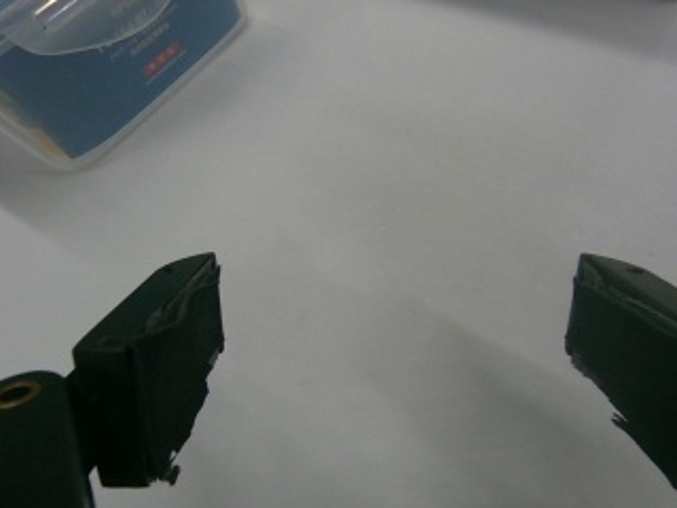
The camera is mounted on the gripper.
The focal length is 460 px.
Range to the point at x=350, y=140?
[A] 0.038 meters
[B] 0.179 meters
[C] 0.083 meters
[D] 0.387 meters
B
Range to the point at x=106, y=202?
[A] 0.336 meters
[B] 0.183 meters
B
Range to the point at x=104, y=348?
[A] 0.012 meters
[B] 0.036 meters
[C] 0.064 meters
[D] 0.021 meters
C
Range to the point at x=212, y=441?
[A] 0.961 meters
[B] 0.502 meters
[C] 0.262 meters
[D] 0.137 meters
D
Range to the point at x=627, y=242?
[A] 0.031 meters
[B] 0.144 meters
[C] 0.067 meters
B
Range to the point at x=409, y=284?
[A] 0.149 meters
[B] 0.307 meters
A
